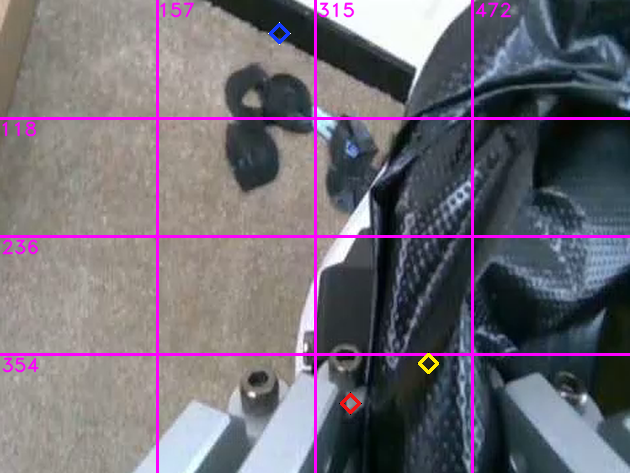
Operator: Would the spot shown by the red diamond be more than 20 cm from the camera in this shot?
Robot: No
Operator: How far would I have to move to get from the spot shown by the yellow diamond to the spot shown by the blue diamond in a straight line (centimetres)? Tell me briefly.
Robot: ~53.1 cm
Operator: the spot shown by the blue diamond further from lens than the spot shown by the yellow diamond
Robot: Yes
